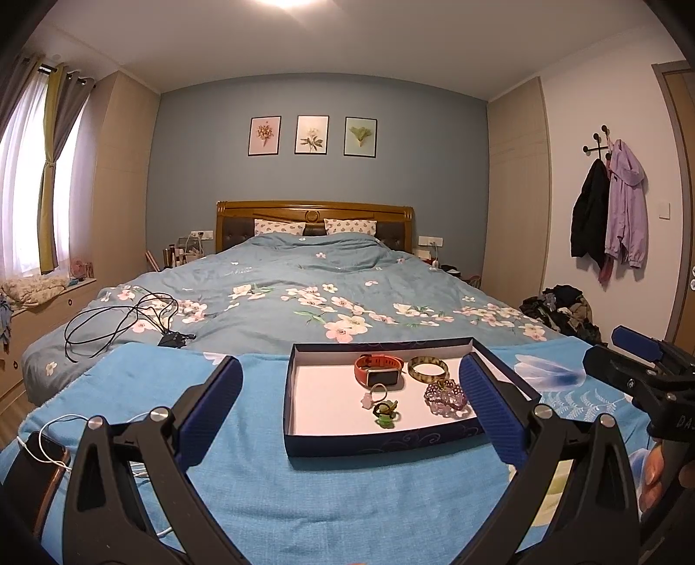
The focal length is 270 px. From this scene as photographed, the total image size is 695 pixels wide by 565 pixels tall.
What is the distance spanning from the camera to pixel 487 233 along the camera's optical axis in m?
2.520

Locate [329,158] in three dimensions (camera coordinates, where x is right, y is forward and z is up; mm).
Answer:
(-189, 2265, 1116)

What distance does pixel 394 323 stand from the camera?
779 millimetres

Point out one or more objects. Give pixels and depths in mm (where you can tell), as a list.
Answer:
- white cable [45,460]
- shallow dark blue box [378,443]: 215 mm
- purple bead bracelet [448,396]
- pink flower ring [375,396]
- gold-green bangle [428,370]
- red smartwatch [379,370]

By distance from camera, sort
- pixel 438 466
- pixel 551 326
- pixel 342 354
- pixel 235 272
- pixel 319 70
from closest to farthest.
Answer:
pixel 438 466, pixel 342 354, pixel 235 272, pixel 551 326, pixel 319 70

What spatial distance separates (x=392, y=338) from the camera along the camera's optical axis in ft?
2.081

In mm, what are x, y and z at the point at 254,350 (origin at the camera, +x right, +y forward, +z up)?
(-199, 517, -145)

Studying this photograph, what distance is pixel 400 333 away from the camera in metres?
0.668

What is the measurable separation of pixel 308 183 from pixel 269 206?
40.9 centimetres

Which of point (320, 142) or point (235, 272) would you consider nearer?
point (235, 272)

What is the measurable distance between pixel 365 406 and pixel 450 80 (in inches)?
113.22

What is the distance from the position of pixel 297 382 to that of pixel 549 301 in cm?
173.3

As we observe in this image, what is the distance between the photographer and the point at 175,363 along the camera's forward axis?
32.3 cm

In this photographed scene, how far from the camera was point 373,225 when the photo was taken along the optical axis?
7.338 ft

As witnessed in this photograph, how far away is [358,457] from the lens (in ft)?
0.704

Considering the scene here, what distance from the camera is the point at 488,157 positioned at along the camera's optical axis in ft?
7.765

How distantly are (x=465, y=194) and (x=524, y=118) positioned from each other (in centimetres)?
102.9

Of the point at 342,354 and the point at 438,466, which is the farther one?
the point at 342,354
